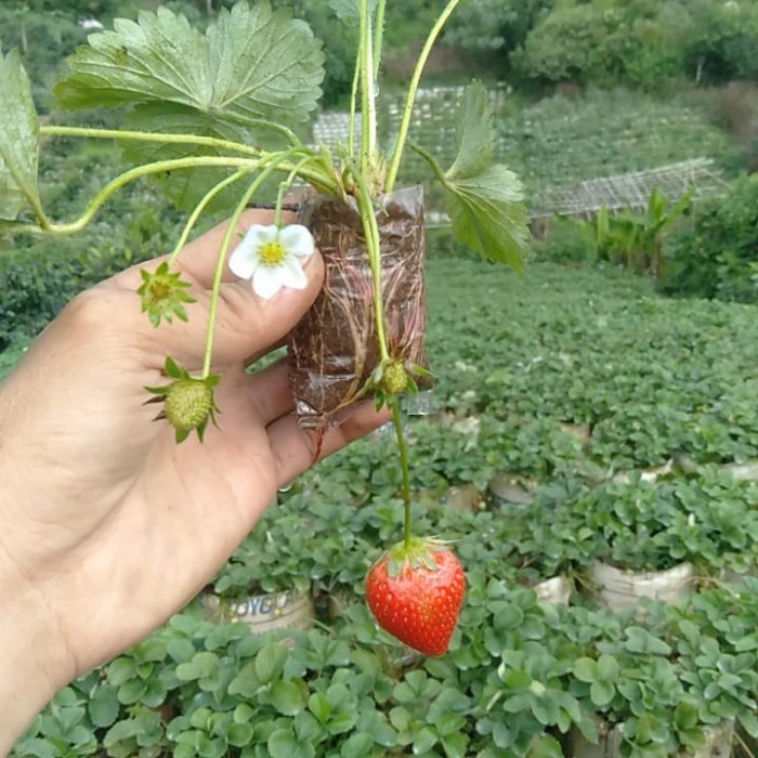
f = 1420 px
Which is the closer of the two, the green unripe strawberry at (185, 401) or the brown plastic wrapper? It looks like the green unripe strawberry is nearer.
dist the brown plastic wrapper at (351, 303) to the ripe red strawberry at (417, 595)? It comes to 0.096 m.
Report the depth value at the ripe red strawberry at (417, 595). Maybe 0.441 m.
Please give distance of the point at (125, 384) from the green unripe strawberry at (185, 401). Looks like 0.086 m.
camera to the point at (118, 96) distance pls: Somewhere near 0.416 m.
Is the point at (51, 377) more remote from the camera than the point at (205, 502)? nope
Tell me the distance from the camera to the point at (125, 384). Roughly 0.418 m from the viewpoint.
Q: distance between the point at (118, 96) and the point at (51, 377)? It's about 0.085 m.
